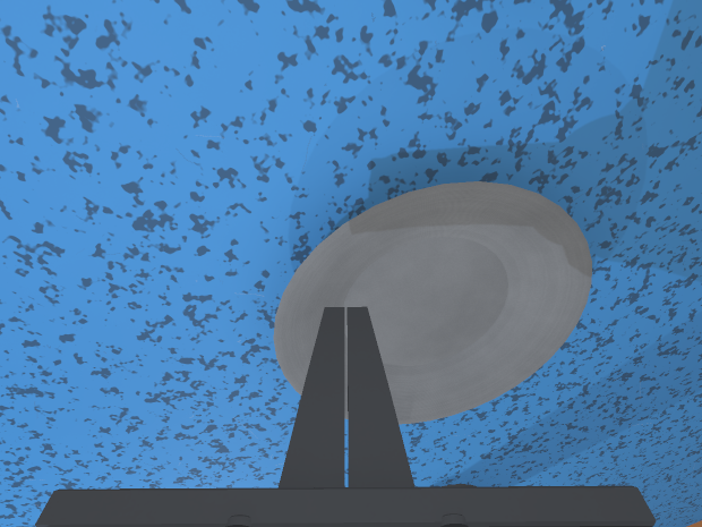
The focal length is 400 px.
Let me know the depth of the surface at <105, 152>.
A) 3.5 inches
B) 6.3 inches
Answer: B) 6.3 inches
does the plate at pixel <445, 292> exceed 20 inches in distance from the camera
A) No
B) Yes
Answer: A) No
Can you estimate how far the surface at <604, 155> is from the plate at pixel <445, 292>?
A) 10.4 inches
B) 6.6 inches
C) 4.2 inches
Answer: C) 4.2 inches
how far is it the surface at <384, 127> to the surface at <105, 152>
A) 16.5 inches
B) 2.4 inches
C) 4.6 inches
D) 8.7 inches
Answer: C) 4.6 inches
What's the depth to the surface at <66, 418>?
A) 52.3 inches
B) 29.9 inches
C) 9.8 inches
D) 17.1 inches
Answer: C) 9.8 inches
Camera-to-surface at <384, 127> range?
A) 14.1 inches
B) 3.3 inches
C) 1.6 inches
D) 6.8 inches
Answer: D) 6.8 inches
